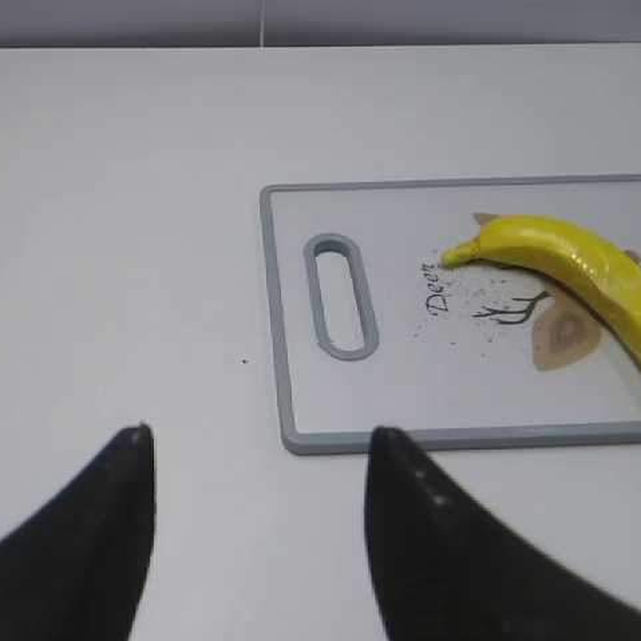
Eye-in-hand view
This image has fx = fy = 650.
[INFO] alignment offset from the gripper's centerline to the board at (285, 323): 2 cm right; 9 cm down
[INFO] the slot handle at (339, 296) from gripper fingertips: 34 cm
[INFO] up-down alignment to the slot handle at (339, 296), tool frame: 8 cm down
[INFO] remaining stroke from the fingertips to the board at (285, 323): 30 cm
